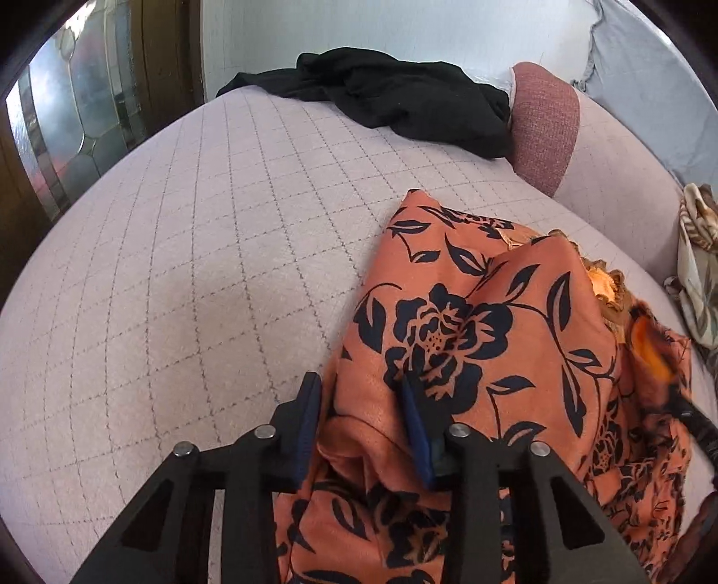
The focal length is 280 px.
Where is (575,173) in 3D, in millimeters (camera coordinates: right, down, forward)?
(352, -220, 304)

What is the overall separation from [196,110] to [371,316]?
457 millimetres

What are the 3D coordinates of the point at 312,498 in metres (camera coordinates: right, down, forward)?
(-0.019, 0.077, 0.094)

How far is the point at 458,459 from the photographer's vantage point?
0.225ft

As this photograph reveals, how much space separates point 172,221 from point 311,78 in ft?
1.13

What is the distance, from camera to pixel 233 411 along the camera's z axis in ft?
0.39

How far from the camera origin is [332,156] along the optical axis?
0.820ft

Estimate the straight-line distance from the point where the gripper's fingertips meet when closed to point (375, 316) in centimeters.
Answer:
3.3

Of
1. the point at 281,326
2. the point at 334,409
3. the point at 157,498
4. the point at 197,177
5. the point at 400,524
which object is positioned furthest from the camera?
the point at 197,177

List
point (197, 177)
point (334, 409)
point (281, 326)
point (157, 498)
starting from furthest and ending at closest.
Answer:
point (197, 177) > point (281, 326) > point (334, 409) > point (157, 498)

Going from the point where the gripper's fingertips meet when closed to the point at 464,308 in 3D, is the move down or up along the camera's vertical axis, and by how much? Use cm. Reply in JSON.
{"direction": "up", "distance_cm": 3.5}

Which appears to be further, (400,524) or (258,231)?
(258,231)

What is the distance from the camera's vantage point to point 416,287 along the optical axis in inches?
5.73

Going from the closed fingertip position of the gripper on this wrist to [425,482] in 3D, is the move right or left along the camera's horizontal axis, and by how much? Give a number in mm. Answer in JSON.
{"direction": "right", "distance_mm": 20}

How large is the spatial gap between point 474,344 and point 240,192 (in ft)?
0.69

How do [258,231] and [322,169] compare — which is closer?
[258,231]

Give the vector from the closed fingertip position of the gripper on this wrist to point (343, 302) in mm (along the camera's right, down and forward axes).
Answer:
(-8, -39, 31)

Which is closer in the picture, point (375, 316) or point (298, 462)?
point (298, 462)

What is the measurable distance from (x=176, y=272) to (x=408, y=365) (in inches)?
6.14

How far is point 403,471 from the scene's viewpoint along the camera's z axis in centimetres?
9.1

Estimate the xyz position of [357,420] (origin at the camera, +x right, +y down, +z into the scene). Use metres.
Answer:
(0.000, 0.044, 0.103)

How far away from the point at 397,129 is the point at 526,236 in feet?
0.66

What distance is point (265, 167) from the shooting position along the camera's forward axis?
0.23m

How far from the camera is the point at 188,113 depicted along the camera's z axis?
0.997ft

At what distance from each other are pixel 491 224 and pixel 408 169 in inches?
4.14

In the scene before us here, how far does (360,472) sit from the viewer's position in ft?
0.33

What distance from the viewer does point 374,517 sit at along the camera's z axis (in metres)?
0.08
